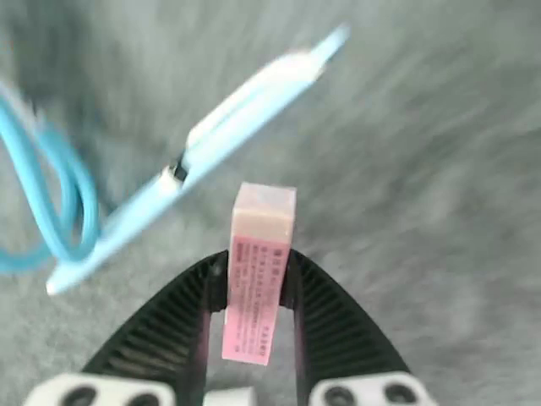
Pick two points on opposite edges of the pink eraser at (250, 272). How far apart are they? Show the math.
Physical span ≈ 1.7 cm
Edge pixels: (228, 270), (283, 277)
Span in pixels = sqrt((283 - 228)^2 + (277 - 270)^2) = 55 px
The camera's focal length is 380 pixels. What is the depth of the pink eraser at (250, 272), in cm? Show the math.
Depth = focal length * physical span / span in pixels = 380 * 1.7 / 55 = 11.7 cm
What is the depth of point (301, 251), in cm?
16.0
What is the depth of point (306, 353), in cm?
8.7
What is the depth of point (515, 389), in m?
0.19
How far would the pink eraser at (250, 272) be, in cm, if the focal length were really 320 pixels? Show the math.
Depth = focal length * physical span / span in pixels = 320 * 1.7 / 55 = 9.9 cm
